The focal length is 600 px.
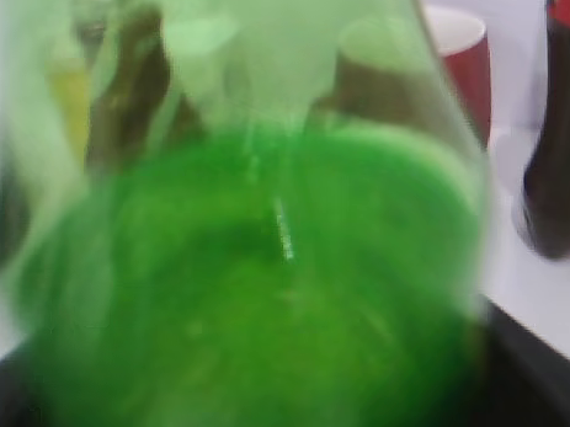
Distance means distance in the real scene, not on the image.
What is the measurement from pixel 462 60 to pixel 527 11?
8.6 centimetres

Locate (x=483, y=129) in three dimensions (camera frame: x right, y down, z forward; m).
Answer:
(0.108, -0.046, 0.330)

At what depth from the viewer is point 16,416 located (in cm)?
8.0

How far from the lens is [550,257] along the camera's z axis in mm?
281

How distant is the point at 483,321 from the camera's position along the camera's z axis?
104 mm

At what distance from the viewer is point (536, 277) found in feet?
0.90

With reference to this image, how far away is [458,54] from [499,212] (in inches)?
3.30

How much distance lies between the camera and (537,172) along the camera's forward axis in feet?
0.90

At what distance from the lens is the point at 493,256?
0.29 m

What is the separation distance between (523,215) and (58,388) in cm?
25.0

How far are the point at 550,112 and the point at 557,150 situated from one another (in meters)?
0.02

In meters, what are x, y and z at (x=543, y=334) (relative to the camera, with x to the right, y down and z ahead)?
(0.105, 0.049, 0.247)

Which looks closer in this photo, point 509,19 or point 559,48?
point 559,48

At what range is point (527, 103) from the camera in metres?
0.38

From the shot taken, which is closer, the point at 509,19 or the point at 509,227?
the point at 509,227

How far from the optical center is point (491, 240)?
30.0cm
